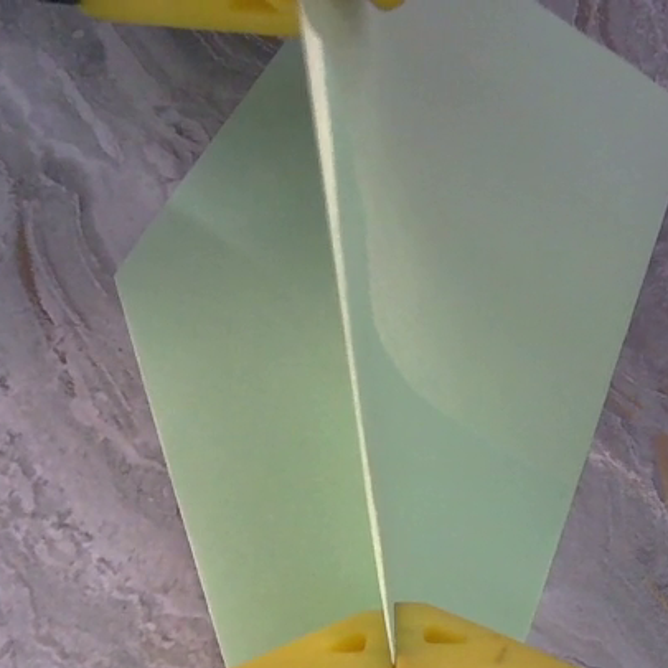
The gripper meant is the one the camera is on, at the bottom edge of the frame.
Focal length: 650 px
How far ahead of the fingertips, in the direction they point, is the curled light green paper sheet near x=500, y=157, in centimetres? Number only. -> 8.5
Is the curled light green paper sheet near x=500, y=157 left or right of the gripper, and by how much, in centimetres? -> right: 2.5
